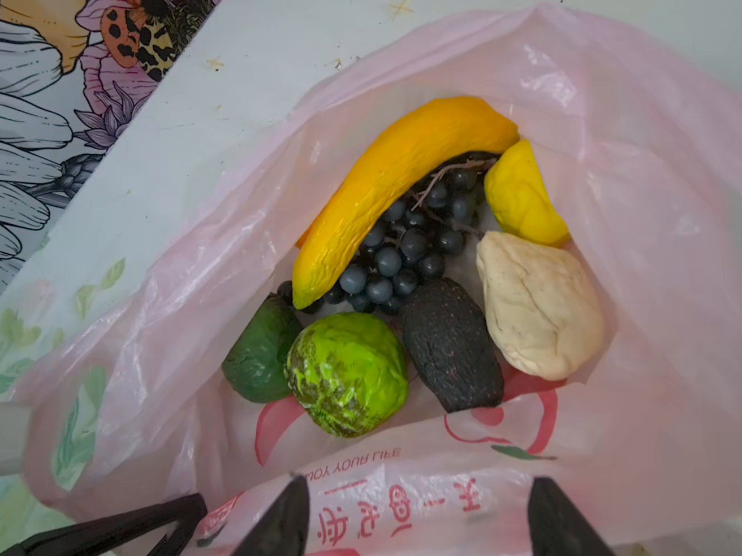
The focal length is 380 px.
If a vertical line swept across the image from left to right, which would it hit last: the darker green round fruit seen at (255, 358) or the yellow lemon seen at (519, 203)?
the yellow lemon
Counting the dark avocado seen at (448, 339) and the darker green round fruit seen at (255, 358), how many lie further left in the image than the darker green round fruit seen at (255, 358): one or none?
none
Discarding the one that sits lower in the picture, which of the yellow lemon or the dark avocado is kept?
the yellow lemon
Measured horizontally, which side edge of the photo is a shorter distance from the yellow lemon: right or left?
right
